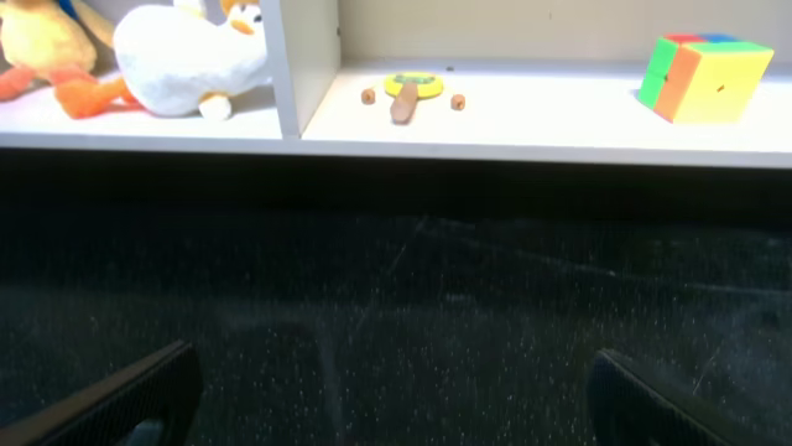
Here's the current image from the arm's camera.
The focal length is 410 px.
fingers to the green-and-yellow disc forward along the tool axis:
28.6 centimetres
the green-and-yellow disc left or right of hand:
right
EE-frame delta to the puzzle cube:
right 20.6 centimetres, then up 3.7 centimetres, then forward 21.9 centimetres
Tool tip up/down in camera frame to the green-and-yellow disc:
up
